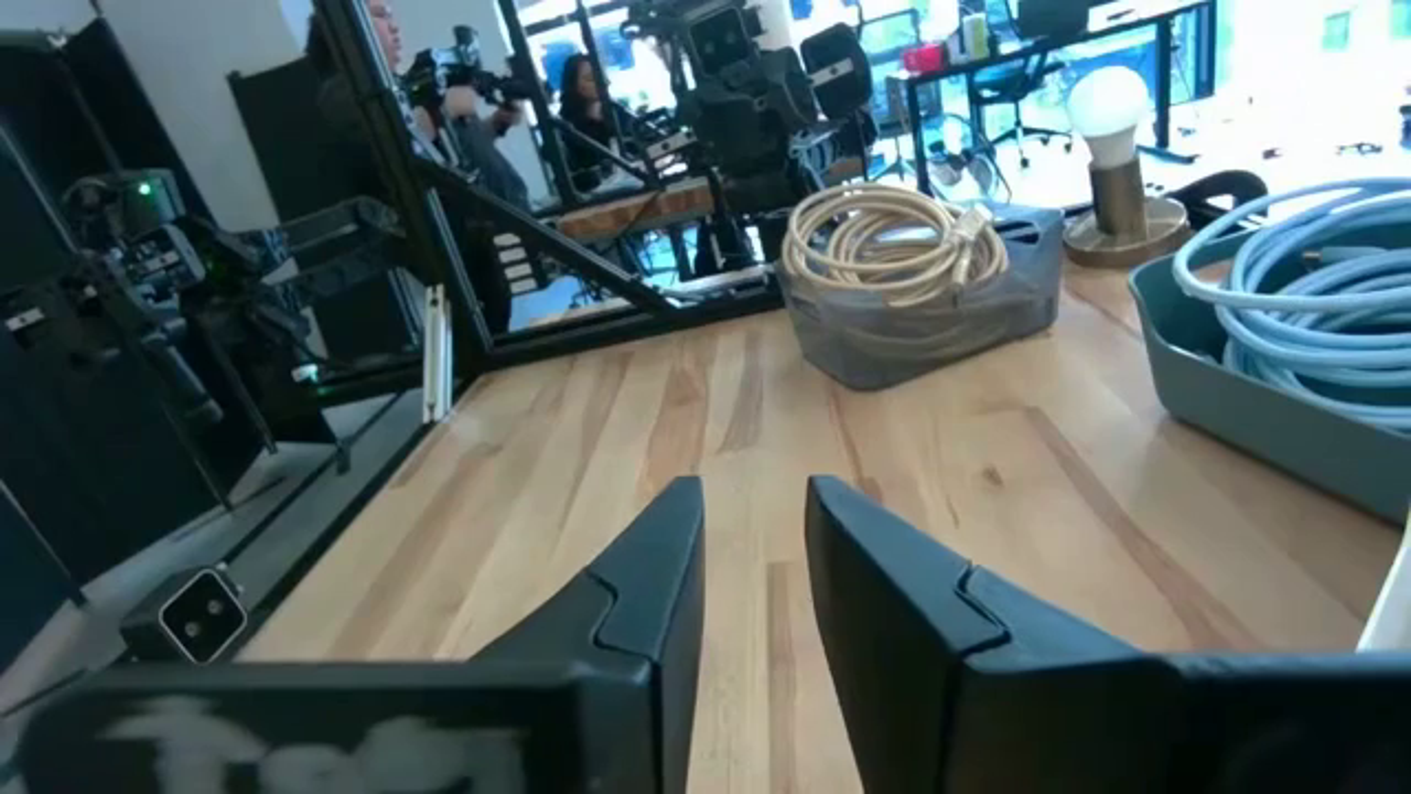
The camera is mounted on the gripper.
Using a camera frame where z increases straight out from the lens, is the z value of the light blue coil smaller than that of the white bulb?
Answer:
yes
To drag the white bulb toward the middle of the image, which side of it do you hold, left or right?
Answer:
left
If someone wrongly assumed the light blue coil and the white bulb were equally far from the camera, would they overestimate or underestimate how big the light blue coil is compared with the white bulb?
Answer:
overestimate
